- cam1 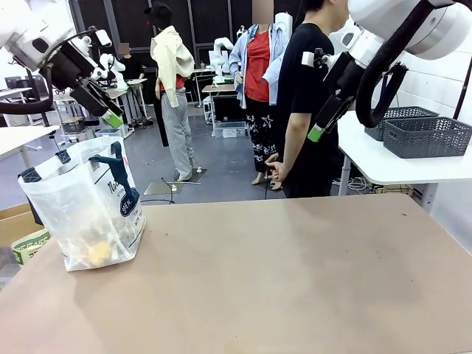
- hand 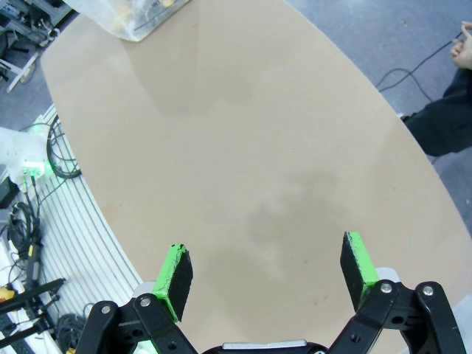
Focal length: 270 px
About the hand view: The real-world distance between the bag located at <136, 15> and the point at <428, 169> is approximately 688 mm.
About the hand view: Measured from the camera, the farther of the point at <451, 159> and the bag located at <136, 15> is the point at <451, 159>.
